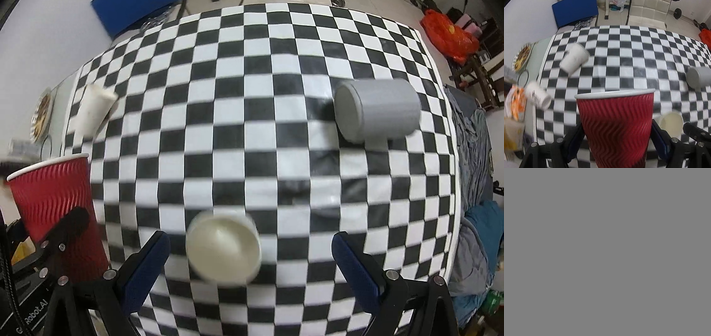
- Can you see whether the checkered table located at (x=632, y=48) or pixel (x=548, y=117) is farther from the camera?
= checkered table located at (x=632, y=48)
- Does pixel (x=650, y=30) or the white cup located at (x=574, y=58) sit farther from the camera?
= pixel (x=650, y=30)
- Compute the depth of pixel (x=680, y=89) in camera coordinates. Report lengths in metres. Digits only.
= 0.314
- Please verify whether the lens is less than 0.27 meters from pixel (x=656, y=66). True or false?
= False.
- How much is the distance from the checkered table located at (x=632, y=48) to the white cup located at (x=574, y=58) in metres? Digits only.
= 0.232
